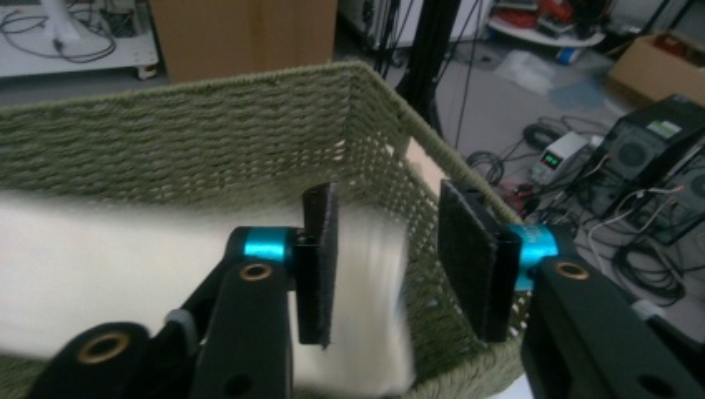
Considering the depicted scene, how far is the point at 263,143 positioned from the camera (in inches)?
13.00

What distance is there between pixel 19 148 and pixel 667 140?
1.455m

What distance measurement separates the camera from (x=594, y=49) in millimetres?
2396

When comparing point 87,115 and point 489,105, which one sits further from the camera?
point 489,105

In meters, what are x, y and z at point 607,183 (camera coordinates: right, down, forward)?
(0.899, -0.058, 1.255)

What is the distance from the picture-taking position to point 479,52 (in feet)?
7.246

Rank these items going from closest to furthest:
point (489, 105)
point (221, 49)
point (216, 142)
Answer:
1. point (216, 142)
2. point (221, 49)
3. point (489, 105)

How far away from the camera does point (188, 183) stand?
0.323 meters

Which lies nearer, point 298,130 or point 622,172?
point 298,130

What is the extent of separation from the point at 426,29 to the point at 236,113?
959 millimetres

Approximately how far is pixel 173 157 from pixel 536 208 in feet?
4.314

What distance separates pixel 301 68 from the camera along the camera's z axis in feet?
0.975

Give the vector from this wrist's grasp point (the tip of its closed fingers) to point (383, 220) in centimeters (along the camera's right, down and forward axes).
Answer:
(2.1, 1.1, 23.0)

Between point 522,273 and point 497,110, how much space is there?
1898 mm

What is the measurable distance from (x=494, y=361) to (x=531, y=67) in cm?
232.3

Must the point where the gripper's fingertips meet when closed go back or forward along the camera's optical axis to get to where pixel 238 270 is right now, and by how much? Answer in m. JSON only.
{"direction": "back", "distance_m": 0.038}

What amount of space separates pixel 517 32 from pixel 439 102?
85.9 cm

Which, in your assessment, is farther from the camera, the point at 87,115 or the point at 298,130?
the point at 298,130

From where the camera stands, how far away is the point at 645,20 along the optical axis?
221.9 centimetres

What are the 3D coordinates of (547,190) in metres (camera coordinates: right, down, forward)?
(0.737, -0.037, 1.347)

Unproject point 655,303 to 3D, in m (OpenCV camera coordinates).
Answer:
(0.945, 0.320, 1.110)

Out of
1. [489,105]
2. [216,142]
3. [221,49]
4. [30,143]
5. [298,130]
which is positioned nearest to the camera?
[30,143]

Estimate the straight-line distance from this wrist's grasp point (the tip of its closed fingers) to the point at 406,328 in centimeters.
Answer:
18.5

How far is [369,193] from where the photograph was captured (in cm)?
36.1

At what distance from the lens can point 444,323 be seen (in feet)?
0.906

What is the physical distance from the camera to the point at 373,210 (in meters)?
0.350

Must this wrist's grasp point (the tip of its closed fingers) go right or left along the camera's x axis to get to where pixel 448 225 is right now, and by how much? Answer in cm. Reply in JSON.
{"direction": "right", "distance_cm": 2.0}
